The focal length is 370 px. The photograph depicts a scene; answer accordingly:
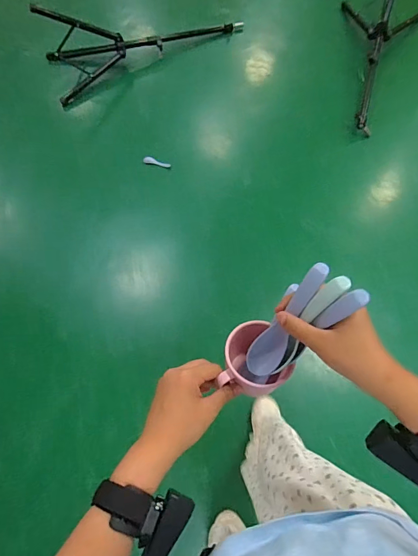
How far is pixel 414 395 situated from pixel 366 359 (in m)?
0.047

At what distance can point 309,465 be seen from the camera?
633 mm

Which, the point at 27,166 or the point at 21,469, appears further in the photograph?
the point at 27,166

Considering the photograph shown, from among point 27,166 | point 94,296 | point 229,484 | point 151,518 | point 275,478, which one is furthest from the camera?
point 27,166

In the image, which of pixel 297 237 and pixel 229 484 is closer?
pixel 229 484

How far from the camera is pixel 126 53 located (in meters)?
2.266

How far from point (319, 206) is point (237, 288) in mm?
541

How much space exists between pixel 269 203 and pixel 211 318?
23.39 inches

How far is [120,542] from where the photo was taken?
334mm

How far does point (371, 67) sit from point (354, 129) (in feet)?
2.106

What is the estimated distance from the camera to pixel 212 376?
413 millimetres

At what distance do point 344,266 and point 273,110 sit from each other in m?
1.006

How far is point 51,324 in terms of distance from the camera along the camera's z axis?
161.0 centimetres

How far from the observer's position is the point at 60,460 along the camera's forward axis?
4.267 feet

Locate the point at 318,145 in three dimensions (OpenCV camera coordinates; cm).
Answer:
(53.8, -65.3, 179.9)

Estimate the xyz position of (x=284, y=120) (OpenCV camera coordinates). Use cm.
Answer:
(40.6, -84.1, 195.4)

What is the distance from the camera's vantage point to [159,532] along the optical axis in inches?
13.99

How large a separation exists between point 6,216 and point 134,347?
39.87 inches

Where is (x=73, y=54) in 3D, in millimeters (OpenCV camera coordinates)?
(-800, -1315, 2151)

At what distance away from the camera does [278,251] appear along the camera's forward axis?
1.595 m

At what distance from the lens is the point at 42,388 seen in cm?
146.0

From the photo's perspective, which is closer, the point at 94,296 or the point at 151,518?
the point at 151,518

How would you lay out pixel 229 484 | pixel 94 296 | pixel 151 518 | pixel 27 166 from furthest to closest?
1. pixel 27 166
2. pixel 94 296
3. pixel 229 484
4. pixel 151 518
